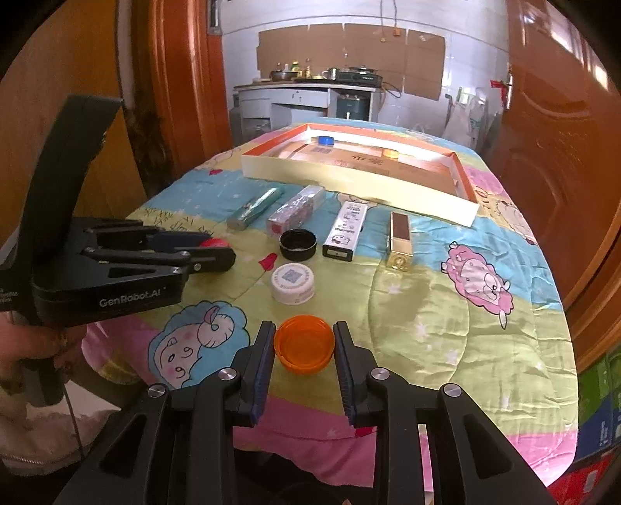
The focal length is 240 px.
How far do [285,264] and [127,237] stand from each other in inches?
5.08

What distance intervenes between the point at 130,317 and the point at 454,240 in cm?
30.0

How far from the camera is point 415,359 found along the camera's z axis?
0.413 ft

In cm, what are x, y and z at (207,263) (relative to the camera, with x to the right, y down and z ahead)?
(-6.8, -0.1, 15.6)

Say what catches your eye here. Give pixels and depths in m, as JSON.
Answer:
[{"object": "orange cap", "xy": [303, 345], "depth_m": 0.113}]

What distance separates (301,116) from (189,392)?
230.2cm

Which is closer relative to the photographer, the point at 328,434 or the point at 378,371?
the point at 378,371

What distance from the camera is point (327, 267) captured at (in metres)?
0.184

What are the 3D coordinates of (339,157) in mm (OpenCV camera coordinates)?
(50, -165, 336)

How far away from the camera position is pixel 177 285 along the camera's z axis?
10.7 cm

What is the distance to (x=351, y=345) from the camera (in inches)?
3.74

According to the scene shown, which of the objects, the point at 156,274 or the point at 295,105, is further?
the point at 295,105

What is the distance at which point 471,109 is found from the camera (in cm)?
94.5

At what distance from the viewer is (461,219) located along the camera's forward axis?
21.9 centimetres

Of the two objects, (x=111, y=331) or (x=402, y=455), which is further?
(x=111, y=331)

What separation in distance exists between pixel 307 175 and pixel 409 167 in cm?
17.2

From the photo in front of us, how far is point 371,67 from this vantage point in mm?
1509

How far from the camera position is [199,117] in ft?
1.048
